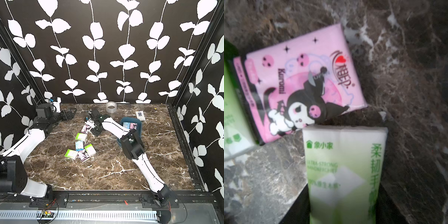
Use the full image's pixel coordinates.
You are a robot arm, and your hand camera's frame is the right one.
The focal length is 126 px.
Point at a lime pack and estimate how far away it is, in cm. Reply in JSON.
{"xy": [343, 174], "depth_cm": 7.4}
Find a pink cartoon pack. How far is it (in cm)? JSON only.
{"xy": [300, 83], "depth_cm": 7.6}
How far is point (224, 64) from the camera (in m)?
0.077
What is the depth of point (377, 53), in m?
0.106
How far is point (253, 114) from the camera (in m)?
0.077
